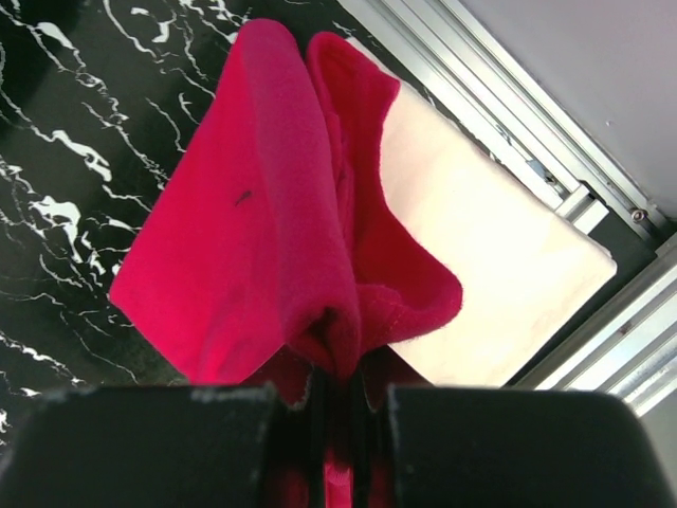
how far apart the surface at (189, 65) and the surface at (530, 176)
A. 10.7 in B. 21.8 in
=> A
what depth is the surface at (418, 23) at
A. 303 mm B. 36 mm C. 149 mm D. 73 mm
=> A
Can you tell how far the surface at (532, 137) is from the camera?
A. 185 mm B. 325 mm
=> B
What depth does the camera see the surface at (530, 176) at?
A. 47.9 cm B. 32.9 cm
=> B
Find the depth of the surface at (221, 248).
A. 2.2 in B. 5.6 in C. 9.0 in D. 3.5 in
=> C
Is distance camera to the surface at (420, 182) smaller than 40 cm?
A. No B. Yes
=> B
